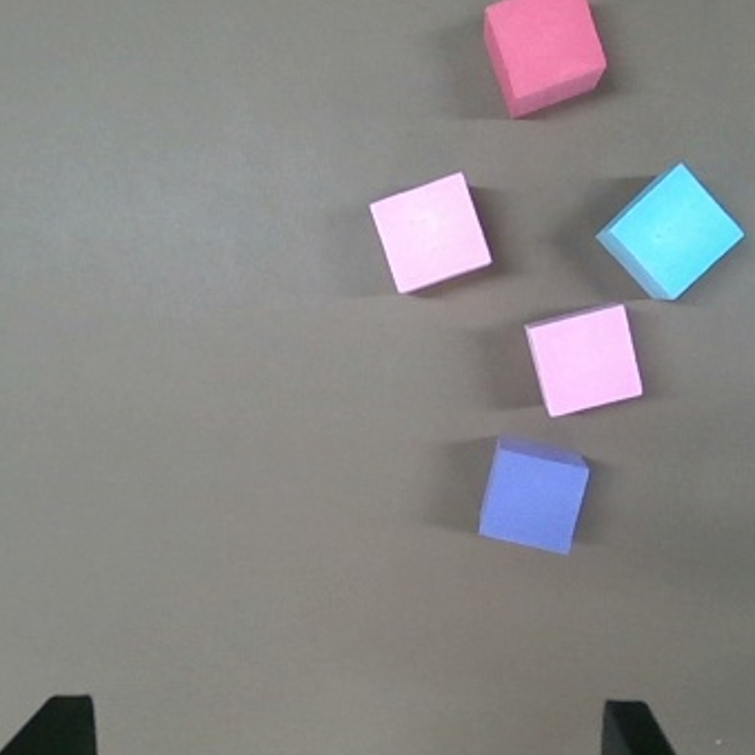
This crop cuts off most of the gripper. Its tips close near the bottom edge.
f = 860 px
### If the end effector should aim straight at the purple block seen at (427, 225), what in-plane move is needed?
right by 1.0 in, up by 6.1 in

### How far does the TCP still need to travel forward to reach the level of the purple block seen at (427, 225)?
15.9 in

